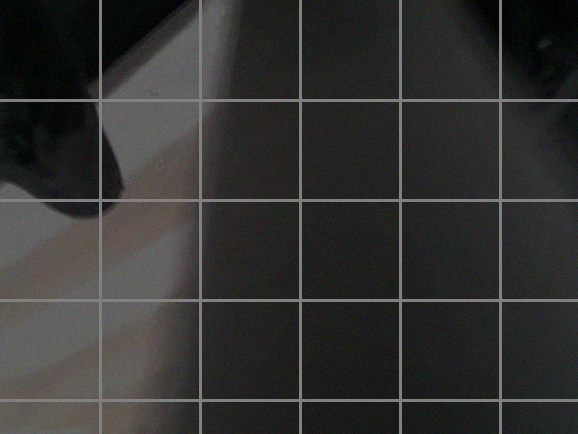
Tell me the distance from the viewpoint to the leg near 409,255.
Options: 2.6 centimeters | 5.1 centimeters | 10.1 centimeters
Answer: 5.1 centimeters
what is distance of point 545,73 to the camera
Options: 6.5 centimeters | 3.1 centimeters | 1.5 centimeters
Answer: 6.5 centimeters
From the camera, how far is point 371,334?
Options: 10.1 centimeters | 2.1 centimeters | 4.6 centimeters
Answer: 4.6 centimeters
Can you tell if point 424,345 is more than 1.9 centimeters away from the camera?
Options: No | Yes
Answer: Yes
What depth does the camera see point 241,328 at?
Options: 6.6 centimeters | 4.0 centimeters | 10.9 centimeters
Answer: 4.0 centimeters
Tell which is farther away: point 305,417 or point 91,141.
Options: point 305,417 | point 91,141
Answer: point 91,141
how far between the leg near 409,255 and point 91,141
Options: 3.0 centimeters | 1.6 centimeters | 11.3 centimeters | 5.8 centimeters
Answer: 5.8 centimeters
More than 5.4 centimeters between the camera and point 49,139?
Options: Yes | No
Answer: Yes
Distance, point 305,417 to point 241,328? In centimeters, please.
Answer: 1.1 centimeters
